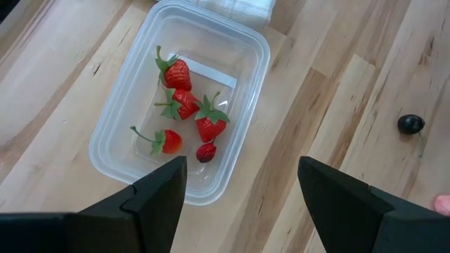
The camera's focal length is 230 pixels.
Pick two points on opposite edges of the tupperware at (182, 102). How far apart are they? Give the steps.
Actual span ≈ 12.5 cm
Endpoints: (118, 77), (247, 128)
Span in pixels = √((247 - 118)² + (128 - 77)²) = 139 px
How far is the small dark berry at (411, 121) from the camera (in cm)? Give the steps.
Actual span ≈ 2.4 cm
Endpoints: (411, 114), (411, 134)
Span in pixels = 134 - 114 = 20 px
Distance from the camera = focal length × actual span / span in pixels = 230 × 2.4 / 20 = 27.6 cm
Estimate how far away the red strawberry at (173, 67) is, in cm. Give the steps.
Actual span ≈ 2.7 cm
Endpoints: (160, 71), (186, 65)
Span in pixels = √((186 - 160)² + (71 - 65)²) = 27 px
Distance from the camera = focal length × actual span / span in pixels = 230 × 2.7 / 27 = 23.0 cm
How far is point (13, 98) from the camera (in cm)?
23.2
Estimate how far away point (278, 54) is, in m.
0.283
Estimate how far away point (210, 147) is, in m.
0.240
